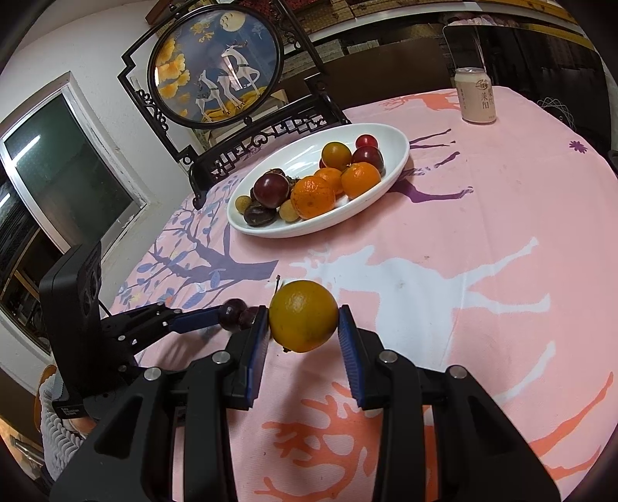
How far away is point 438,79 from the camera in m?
0.718

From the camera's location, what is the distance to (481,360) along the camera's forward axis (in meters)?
0.100

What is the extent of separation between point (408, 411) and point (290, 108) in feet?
1.741

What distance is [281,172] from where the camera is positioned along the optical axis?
34.8 centimetres

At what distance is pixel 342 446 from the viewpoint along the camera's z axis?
4.08 inches

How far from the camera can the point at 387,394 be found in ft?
0.212

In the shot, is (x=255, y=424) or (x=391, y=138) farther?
(x=391, y=138)

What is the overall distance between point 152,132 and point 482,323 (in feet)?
5.289

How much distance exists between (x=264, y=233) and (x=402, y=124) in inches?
12.47

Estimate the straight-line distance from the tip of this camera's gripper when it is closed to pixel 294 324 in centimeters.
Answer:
2.0

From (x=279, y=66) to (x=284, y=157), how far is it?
0.738ft

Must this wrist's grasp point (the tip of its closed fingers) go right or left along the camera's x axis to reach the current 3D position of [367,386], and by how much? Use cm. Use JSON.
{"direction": "right", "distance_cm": 1.9}

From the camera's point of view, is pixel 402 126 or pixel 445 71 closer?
pixel 402 126

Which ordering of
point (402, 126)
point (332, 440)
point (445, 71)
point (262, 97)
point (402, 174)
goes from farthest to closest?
1. point (445, 71)
2. point (262, 97)
3. point (402, 126)
4. point (402, 174)
5. point (332, 440)

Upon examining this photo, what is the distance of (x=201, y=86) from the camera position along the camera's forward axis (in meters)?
0.382

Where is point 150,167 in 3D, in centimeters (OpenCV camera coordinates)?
(-92.0, -50.0, 112.2)

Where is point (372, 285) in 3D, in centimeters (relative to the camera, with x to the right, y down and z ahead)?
(5.1, 2.6, 17.6)

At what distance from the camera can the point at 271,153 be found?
0.513m

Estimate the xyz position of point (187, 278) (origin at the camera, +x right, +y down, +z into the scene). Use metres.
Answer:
(-0.168, 0.037, 0.307)

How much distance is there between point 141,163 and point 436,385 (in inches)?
60.17

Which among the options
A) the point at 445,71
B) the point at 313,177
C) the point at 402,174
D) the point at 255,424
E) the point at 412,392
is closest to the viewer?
the point at 412,392

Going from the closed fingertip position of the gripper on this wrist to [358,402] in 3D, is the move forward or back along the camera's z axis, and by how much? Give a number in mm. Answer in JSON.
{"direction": "back", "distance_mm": 63}

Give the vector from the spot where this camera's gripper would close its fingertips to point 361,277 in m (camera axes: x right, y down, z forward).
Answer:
(0.043, -0.016, 0.057)

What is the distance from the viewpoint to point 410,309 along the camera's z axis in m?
0.148

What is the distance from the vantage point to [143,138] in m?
1.039

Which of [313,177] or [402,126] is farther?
[402,126]

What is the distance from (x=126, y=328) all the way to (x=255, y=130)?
462 mm
